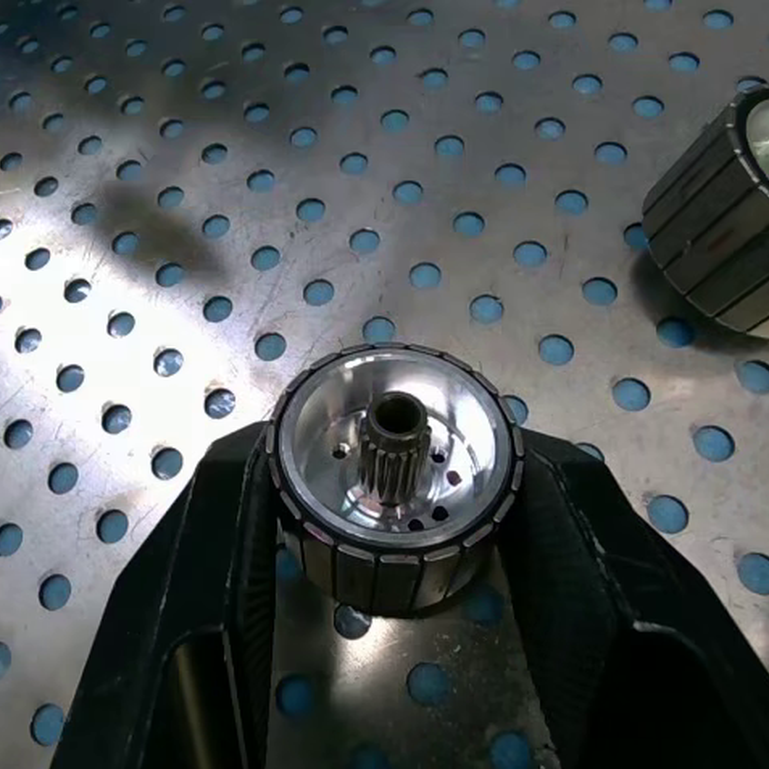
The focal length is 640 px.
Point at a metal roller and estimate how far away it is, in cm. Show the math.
Pixel: (742, 213)
Opposite edges: (739, 95), (739, 331)
Span in pixels = 331 - 95 = 236 px
Physical span ≈ 3.9 cm
Distance from the camera = focal length × physical span / span in pixels = 640 × 3.9 / 236 = 10.6 cm
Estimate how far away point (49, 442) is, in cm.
12.6
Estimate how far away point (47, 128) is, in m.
0.165
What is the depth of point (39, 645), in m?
0.110
